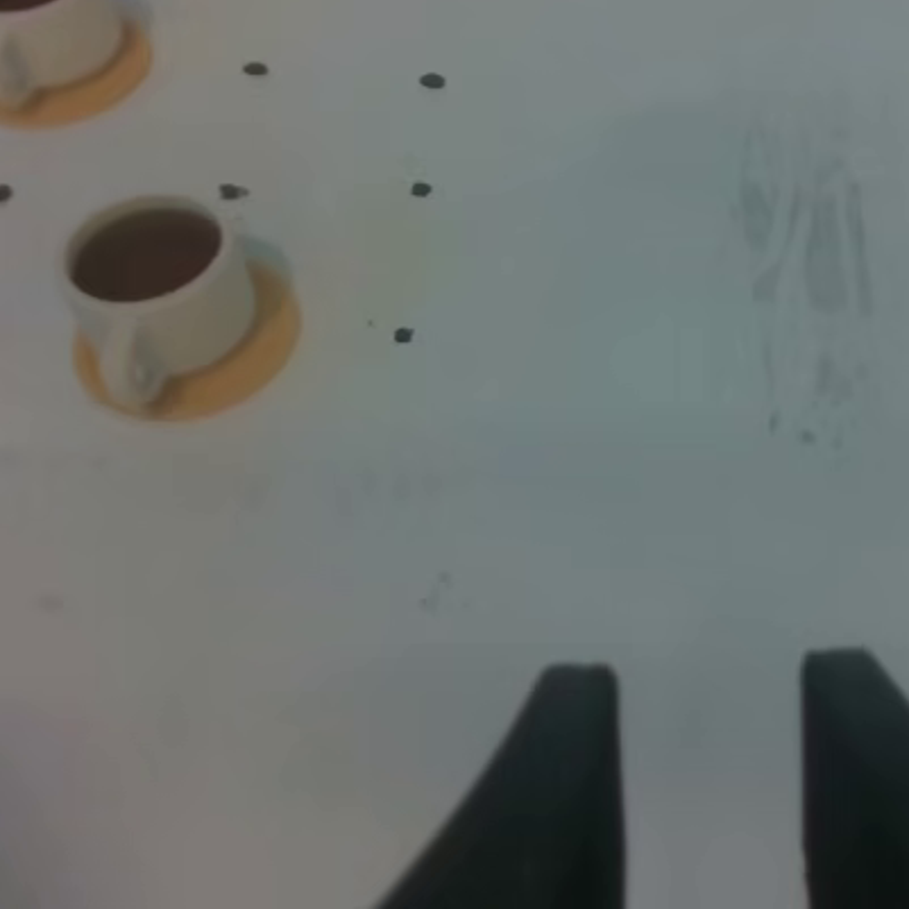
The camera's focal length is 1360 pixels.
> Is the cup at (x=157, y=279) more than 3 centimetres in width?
yep
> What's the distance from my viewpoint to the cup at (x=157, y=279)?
roughly 45.0 centimetres
